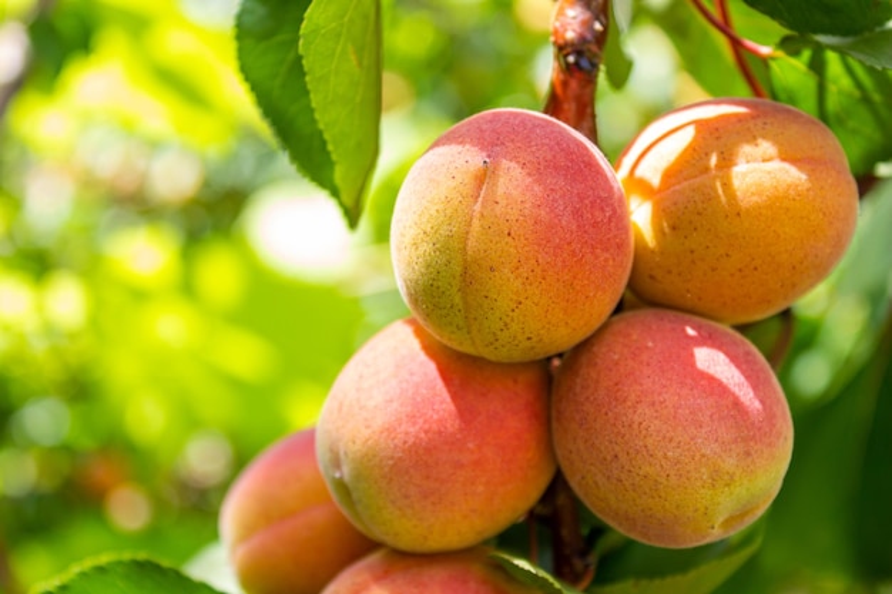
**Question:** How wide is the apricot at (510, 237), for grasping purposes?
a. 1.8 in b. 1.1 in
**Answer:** a

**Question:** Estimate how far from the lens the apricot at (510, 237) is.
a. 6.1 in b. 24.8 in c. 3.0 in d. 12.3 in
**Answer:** d

